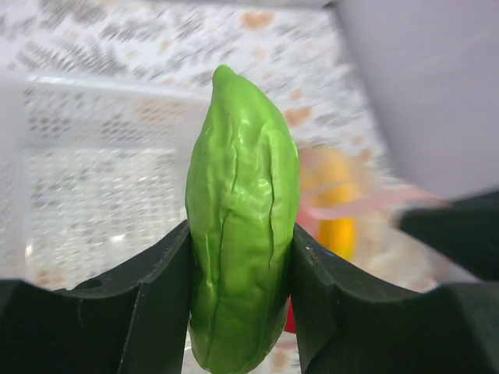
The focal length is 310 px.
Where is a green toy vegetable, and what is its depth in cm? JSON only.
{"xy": [243, 183], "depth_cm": 10.7}
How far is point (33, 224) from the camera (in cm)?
33.6
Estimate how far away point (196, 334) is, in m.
0.121
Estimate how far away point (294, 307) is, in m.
0.114
